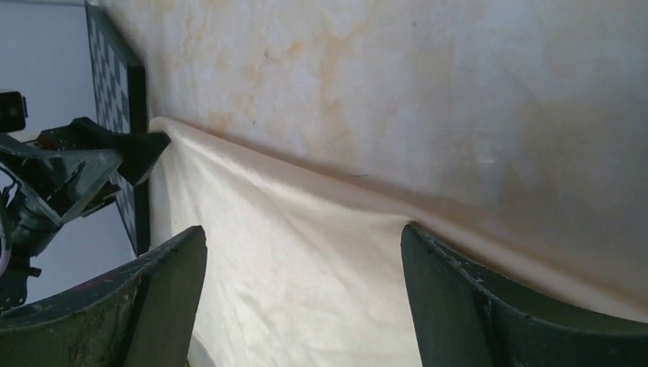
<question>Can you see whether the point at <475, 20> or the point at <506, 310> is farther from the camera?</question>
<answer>The point at <475, 20> is the farther one.</answer>
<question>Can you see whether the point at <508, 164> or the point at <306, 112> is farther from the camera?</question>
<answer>The point at <306, 112> is the farther one.</answer>
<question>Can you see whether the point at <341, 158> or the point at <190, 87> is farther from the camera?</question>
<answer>The point at <190, 87> is the farther one.</answer>
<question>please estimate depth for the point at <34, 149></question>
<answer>That's 361 mm.</answer>
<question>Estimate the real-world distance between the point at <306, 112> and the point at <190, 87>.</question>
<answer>The distance is about 186 mm.</answer>
